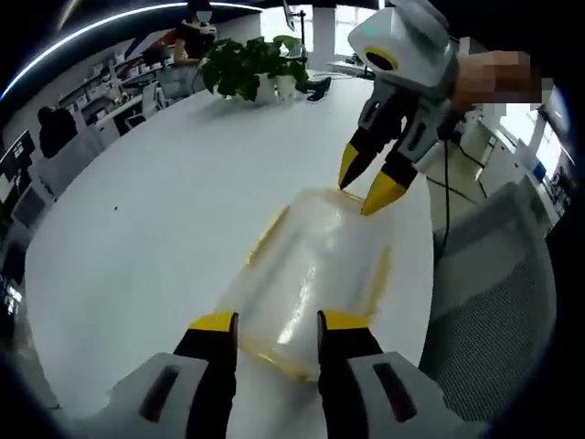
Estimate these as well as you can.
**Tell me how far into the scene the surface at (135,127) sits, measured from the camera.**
69.0 centimetres

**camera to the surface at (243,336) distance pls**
17.8 centimetres

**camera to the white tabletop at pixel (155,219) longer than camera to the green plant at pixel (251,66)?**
no

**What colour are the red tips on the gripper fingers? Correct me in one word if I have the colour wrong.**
Yellow

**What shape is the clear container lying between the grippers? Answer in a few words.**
Rectangular with rounded corners

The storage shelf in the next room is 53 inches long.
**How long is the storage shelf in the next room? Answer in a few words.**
53 inches

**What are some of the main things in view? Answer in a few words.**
Table, clear container, grippers, plants, chairs

